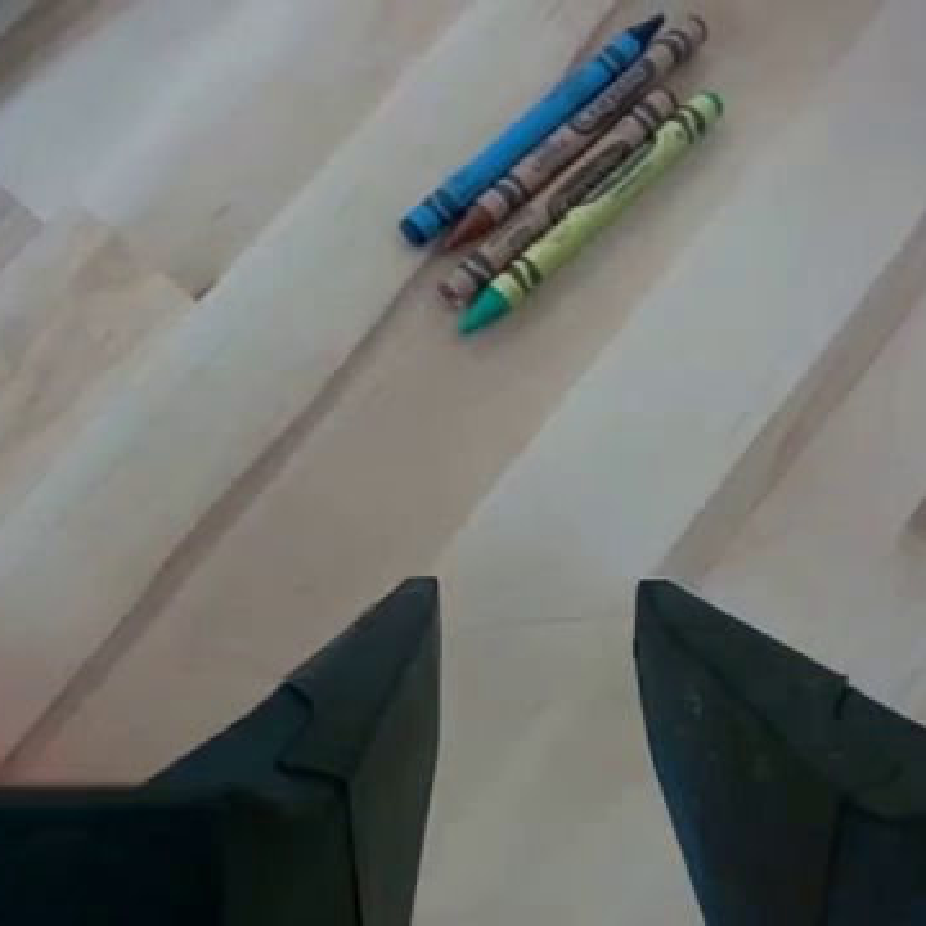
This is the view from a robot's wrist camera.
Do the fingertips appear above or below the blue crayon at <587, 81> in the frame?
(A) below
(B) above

(A) below

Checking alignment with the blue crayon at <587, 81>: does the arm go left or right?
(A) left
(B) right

(B) right

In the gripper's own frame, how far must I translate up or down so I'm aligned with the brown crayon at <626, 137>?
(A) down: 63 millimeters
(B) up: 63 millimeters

(B) up: 63 millimeters

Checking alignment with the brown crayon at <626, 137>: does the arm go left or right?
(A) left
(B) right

(B) right

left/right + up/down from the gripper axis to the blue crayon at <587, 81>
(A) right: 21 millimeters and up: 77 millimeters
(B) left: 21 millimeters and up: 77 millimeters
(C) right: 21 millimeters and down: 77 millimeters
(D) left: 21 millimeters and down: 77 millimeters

(A) right: 21 millimeters and up: 77 millimeters

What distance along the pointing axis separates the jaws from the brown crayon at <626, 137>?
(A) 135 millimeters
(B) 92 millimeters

(A) 135 millimeters

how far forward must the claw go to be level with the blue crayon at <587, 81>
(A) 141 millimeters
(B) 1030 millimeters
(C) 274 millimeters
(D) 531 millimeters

(A) 141 millimeters

